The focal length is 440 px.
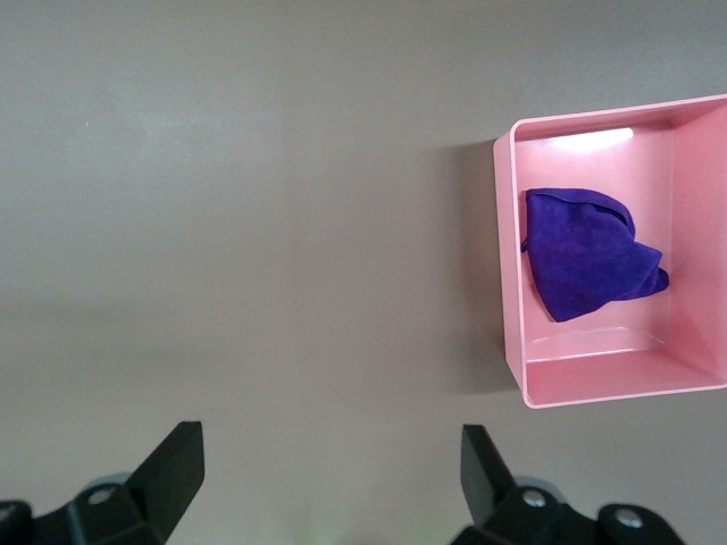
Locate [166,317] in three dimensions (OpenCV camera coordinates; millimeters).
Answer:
(-268, 58, 588)

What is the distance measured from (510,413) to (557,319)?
15.1 centimetres

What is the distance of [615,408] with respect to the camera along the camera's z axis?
612 millimetres

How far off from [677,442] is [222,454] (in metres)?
0.652

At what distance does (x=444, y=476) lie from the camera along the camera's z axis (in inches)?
25.00

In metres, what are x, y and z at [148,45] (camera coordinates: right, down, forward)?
(-0.260, -0.273, 0.519)

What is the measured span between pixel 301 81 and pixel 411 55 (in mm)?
135

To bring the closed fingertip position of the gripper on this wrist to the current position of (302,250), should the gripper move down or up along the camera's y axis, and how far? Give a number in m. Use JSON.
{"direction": "up", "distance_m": 0.091}

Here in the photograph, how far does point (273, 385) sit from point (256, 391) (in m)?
0.026

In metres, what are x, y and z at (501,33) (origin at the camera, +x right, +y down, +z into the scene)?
(0.159, -0.284, 0.514)

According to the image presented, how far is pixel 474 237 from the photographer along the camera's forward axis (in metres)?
0.565

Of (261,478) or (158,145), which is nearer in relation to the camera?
(158,145)

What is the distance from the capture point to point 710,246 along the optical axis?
1.665 feet

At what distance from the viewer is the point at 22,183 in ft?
1.816

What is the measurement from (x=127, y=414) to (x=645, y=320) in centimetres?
72.7

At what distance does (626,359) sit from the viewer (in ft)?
1.883

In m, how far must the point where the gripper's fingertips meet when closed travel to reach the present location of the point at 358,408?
0.468

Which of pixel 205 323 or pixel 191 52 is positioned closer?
pixel 191 52

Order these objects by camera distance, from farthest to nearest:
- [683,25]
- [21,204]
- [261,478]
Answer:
[261,478] → [21,204] → [683,25]

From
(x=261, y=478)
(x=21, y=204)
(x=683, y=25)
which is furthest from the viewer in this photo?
(x=261, y=478)

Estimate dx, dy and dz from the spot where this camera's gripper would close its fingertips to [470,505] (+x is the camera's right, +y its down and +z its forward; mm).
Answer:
(43, 12, -29)

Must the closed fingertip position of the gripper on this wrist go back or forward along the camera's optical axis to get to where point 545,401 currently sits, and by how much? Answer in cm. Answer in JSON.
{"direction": "forward", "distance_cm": 34.1}

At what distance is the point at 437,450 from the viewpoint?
0.626 meters

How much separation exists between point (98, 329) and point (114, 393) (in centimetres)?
9.4

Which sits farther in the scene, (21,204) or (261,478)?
(261,478)

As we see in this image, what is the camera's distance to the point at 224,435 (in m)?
0.624

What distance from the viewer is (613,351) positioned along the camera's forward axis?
59.3 centimetres
